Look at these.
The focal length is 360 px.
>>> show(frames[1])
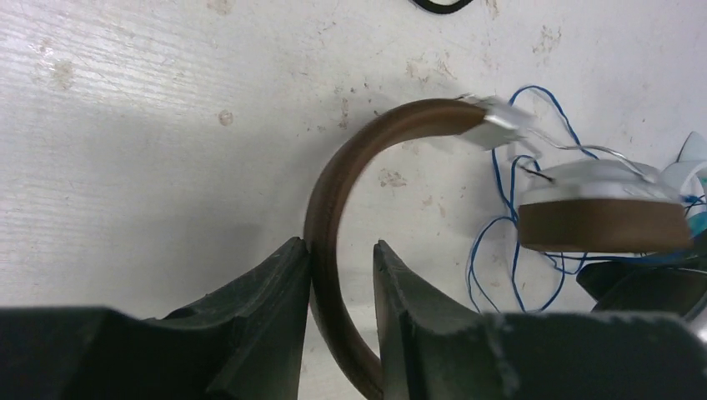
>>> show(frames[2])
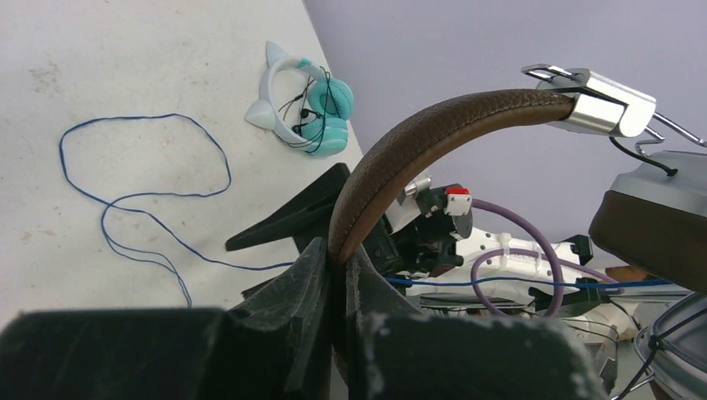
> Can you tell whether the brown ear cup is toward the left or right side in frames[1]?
right
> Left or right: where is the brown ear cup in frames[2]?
right
